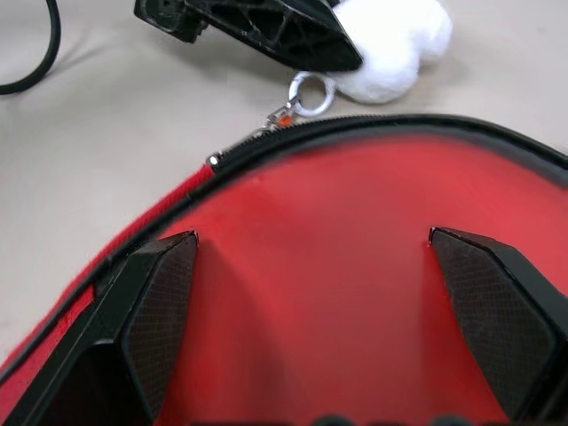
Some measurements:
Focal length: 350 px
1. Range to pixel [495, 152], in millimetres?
122 millimetres.
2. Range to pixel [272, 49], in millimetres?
134 millimetres.
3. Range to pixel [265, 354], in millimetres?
88 millimetres.
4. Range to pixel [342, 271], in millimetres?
99 millimetres.
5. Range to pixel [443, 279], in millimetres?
98 millimetres.
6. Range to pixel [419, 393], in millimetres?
81 millimetres.
